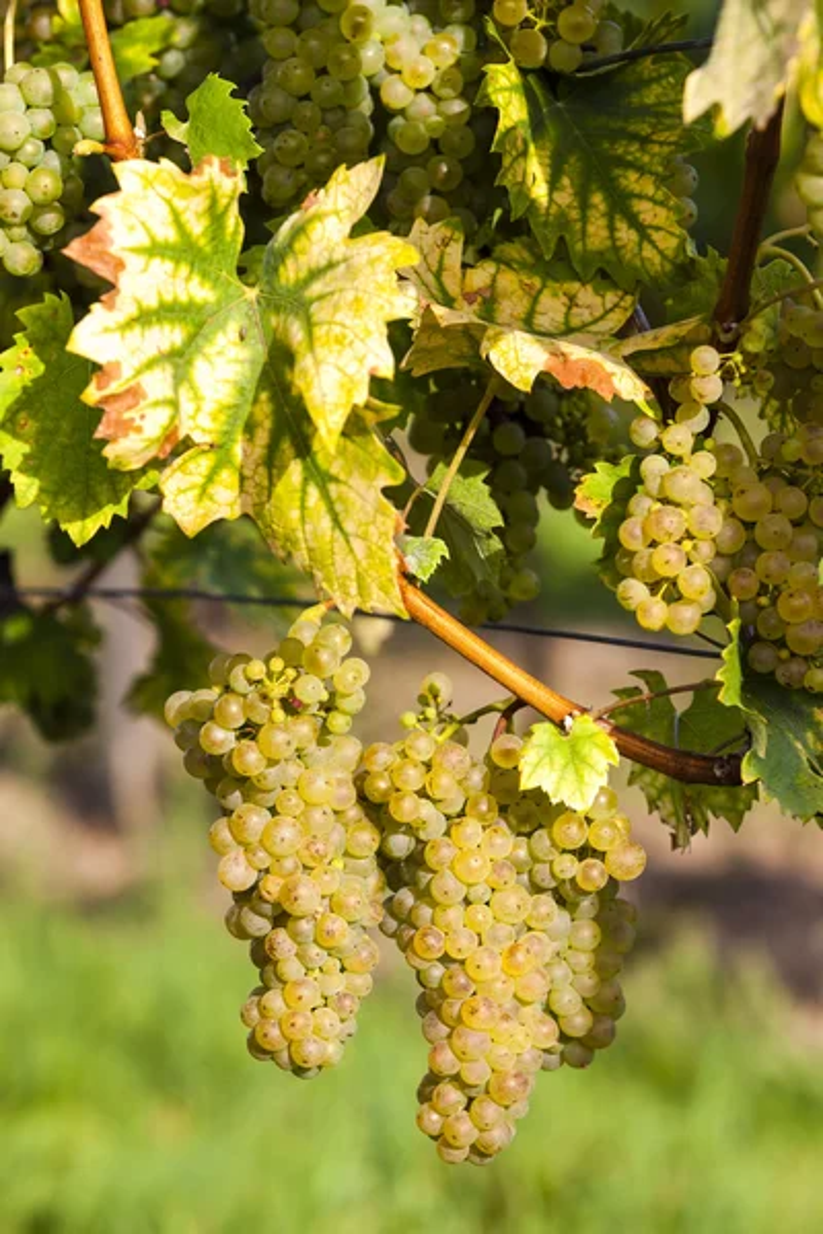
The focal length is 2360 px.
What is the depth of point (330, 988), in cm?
80.6
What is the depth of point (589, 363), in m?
0.761
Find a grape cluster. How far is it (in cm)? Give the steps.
Position in the image: (498, 922)
Edge pixels: (441, 675), (507, 1144)
Apparent size = sqrt((507 - 441)^2 + (1144 - 675)^2) = 474 px
Actual size: about 16.1 cm
Depth = focal length * actual size / apparent size = 2360 * 16.1 / 474 = 80.2 cm
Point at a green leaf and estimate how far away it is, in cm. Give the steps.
Position in the image: (252, 365)
Edge pixels: (161, 167), (367, 607)
Apparent size = sqrt((367 - 161)^2 + (607 - 167)^2) = 486 px
Actual size: about 15.1 cm
Depth = focal length * actual size / apparent size = 2360 * 15.1 / 486 = 73.3 cm
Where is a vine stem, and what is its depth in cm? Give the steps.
Position in the image: (556, 702)
Edge pixels: (404, 603), (737, 784)
Apparent size = sqrt((737 - 404)^2 + (784 - 603)^2) = 379 px
Actual size: about 12.2 cm
Depth = focal length * actual size / apparent size = 2360 * 12.2 / 379 = 76.0 cm
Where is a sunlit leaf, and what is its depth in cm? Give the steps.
Position in the image: (595, 163)
Edge pixels: (511, 62), (655, 280)
Apparent size = sqrt((655 - 511)^2 + (280 - 62)^2) = 261 px
Actual size: about 9.0 cm
Depth = focal length * actual size / apparent size = 2360 * 9.0 / 261 = 81.4 cm
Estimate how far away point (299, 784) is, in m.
0.788
